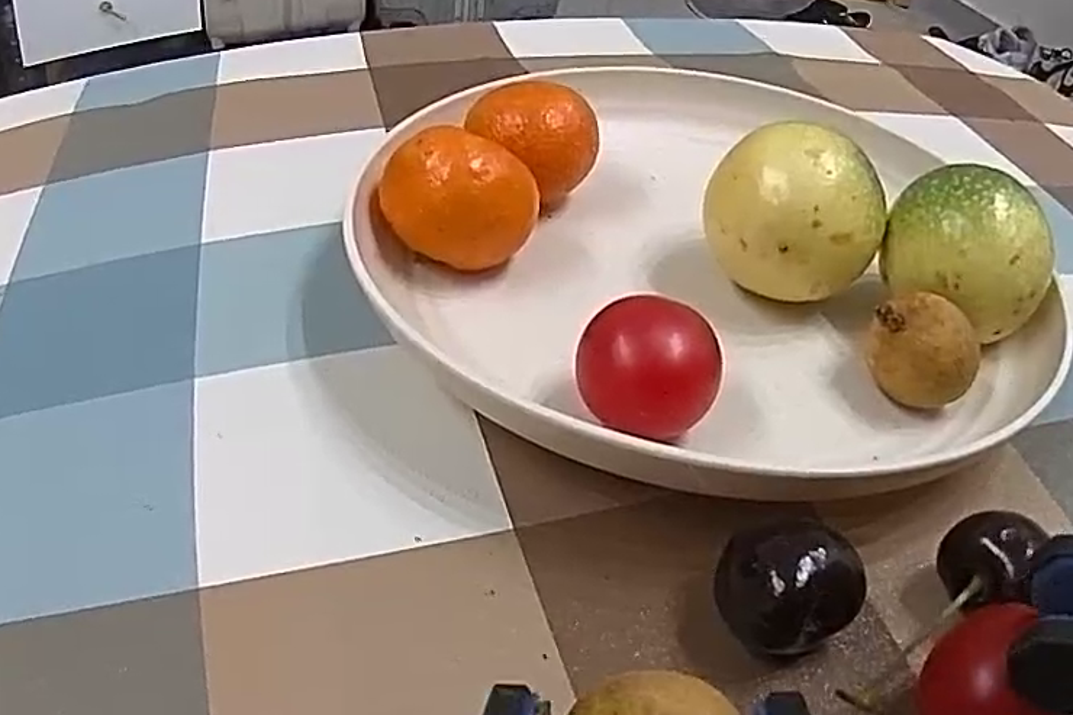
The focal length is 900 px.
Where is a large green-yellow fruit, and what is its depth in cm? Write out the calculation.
Pixel: (795, 206)
Endpoints: (703, 212), (886, 212)
Apparent size = 886 - 703 = 183 px
True size ~ 5.2 cm
Depth = focal length * true size / apparent size = 900 * 5.2 / 183 = 25.6 cm
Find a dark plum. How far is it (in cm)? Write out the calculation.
Pixel: (786, 586)
Endpoints: (723, 617), (855, 551)
Apparent size = sqrt((855 - 723)**2 + (617 - 551)**2) = 148 px
True size ~ 3.0 cm
Depth = focal length * true size / apparent size = 900 * 3.0 / 148 = 18.2 cm
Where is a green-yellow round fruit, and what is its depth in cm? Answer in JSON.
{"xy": [972, 240], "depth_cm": 23.3}
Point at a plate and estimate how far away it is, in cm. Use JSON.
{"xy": [802, 422], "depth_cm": 23.3}
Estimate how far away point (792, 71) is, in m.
0.431
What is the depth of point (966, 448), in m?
0.195
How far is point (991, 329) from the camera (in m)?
0.245
